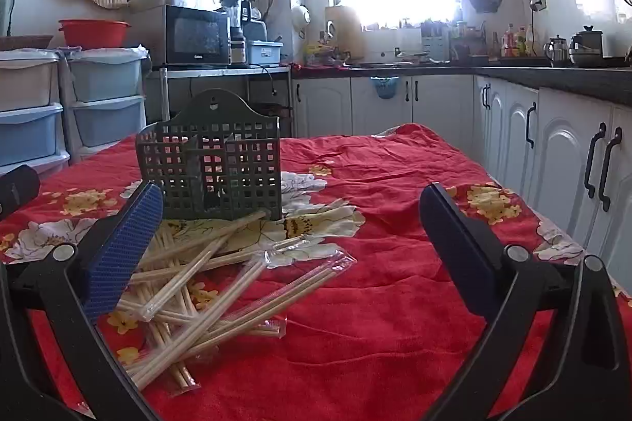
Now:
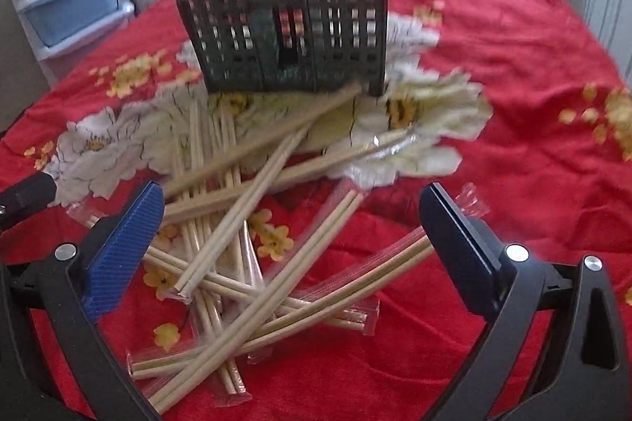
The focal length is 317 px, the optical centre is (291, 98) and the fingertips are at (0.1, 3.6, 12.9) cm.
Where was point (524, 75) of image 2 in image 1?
[395, 195]
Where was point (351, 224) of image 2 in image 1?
[262, 287]
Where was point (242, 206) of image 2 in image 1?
[182, 275]
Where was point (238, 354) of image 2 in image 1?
[186, 356]
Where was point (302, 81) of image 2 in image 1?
[222, 213]
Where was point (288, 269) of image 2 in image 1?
[218, 303]
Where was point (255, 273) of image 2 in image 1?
[193, 310]
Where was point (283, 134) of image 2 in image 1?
[210, 239]
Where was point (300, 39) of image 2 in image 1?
[219, 186]
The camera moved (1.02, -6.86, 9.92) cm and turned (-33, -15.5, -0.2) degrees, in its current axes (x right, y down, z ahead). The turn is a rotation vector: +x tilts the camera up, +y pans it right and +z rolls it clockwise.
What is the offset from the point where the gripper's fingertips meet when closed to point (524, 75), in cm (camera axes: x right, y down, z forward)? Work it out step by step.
Match in image 1: (395, 195)
Lens distortion: too large to triangulate
Estimated depth ≈ 24.9 cm
Right of the camera ≈ 23.0 cm
Down from the camera ≈ -2.3 cm
Offset = (right, down, depth) − fingertips = (23.0, -2.3, 24.9) − (0.1, 3.6, 12.9) = (22.9, -5.9, 12.0) cm
Would the fingertips close on that exact spot? no
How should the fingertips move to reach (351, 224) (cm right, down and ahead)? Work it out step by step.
Match in image 1: (262, 287)
Lens distortion: too large to triangulate
Estimated depth ≈ 17.7 cm
Right of the camera ≈ 3.6 cm
Down from the camera ≈ 7.6 cm
Offset = (right, down, depth) − fingertips = (3.6, 7.6, 17.7) − (0.1, 3.6, 12.9) = (3.5, 4.0, 4.8) cm
Would the fingertips close on that exact spot? no
